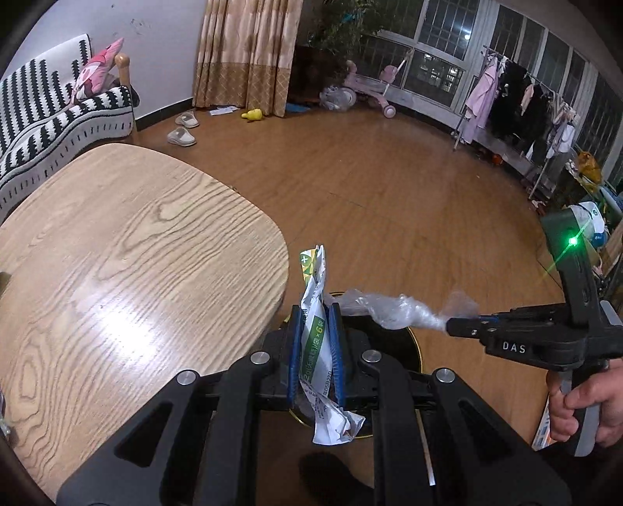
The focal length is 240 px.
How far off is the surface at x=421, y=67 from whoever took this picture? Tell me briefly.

About 206 cm from the camera.

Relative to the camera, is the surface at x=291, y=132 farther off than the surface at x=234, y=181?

Yes.

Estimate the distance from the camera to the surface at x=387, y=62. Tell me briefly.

Depth: 198 cm.

